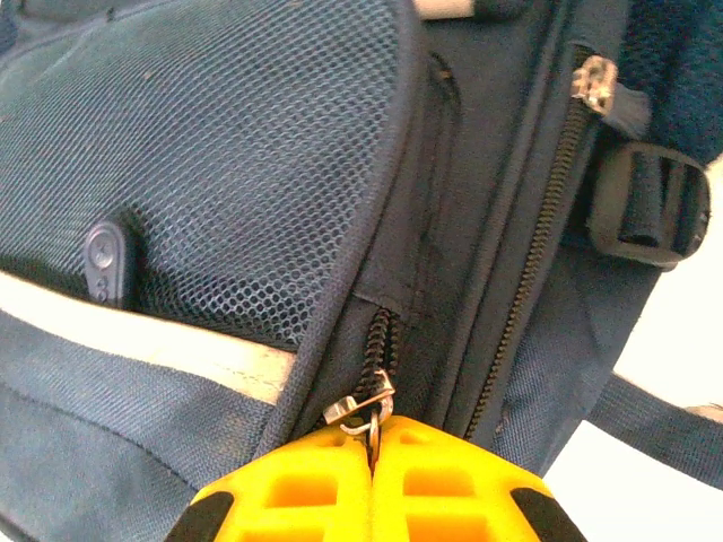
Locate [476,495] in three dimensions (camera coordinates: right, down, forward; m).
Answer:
(0.016, 0.032, 0.062)

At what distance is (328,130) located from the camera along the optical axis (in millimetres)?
92

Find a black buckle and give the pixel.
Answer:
(650, 209)

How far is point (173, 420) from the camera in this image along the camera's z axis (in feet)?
0.32

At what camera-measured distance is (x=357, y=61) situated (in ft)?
0.31

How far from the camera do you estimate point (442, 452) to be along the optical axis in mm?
73

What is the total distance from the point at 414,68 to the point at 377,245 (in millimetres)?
37

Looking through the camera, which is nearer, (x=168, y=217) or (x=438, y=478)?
(x=438, y=478)

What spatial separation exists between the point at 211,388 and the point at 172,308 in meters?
0.02

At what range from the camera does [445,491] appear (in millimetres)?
71

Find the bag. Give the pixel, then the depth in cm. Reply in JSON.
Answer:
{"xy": [226, 147], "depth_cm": 9.7}

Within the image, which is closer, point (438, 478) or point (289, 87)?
point (438, 478)

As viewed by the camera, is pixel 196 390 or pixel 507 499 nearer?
pixel 507 499

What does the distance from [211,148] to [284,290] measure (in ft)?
0.12

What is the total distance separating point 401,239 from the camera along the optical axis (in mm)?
92

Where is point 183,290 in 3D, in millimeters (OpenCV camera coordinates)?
(-40, 4, 97)

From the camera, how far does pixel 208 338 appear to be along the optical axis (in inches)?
3.62

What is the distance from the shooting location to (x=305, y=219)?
0.09 meters

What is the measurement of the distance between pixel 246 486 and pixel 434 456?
0.03m
